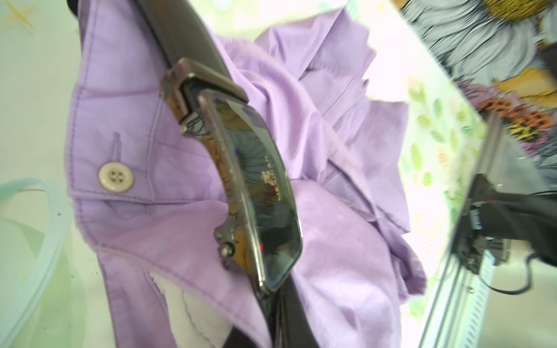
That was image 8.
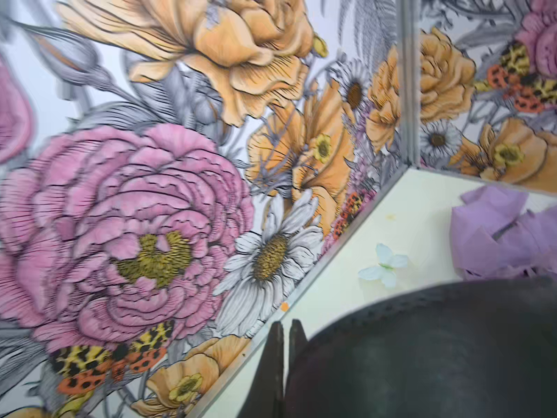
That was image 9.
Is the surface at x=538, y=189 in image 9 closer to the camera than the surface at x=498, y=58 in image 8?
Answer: No
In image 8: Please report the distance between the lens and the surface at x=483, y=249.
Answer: 15.0 inches
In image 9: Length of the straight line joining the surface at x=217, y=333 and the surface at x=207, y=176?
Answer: 12.0 inches
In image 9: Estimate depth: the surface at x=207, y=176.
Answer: 14.9 inches
